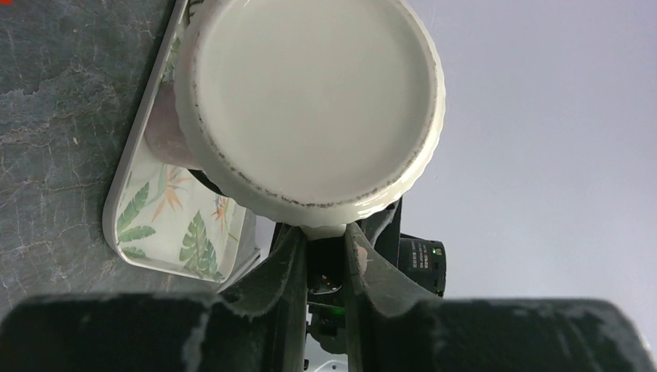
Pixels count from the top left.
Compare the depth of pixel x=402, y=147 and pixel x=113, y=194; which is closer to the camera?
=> The closer one is pixel x=402, y=147.
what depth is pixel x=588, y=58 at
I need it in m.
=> It's 0.665m away.
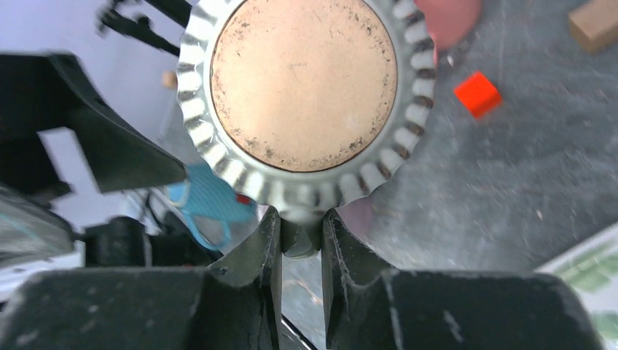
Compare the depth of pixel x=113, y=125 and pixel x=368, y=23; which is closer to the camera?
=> The closer one is pixel x=368, y=23.
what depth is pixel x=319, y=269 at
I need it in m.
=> It's 0.361m away.
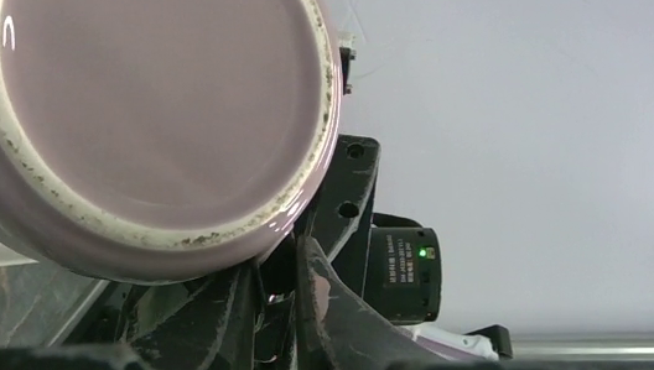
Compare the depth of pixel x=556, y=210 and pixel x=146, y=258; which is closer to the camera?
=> The closer one is pixel x=146, y=258.
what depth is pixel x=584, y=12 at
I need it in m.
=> It's 0.619m away.
